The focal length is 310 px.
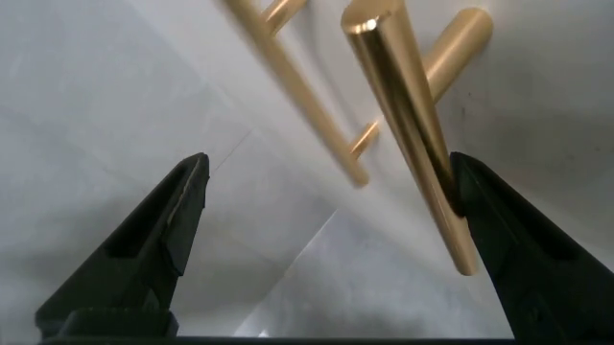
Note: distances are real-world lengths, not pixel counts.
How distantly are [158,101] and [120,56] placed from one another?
78 mm

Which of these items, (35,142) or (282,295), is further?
(282,295)

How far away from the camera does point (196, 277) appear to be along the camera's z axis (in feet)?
2.246

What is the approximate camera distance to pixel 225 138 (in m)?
0.570

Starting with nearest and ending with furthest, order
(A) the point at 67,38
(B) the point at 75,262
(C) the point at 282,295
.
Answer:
(A) the point at 67,38 → (B) the point at 75,262 → (C) the point at 282,295

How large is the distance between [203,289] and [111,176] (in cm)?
34.8

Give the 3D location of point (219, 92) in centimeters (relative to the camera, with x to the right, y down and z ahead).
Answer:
(-14.8, -13.4, 52.8)

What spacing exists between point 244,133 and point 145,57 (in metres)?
0.203

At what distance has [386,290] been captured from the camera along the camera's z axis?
70.5cm

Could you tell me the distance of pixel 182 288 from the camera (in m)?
0.677

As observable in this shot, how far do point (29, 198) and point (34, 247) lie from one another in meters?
0.088

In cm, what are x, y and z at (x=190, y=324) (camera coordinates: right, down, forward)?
(-27.6, 35.9, 74.1)

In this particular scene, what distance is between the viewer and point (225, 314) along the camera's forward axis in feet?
2.609

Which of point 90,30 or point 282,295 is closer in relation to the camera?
point 90,30

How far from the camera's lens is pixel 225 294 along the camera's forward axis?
2.500 feet

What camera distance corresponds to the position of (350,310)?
72.6 centimetres

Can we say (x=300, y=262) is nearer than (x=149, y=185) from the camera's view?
No

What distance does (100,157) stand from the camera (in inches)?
18.57

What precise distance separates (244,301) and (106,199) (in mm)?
451

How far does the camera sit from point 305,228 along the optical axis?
0.816 m

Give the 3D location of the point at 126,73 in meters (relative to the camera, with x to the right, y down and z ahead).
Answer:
(-0.255, -0.140, 0.442)

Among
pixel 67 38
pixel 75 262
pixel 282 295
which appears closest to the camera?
pixel 67 38

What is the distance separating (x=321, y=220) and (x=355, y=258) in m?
0.128
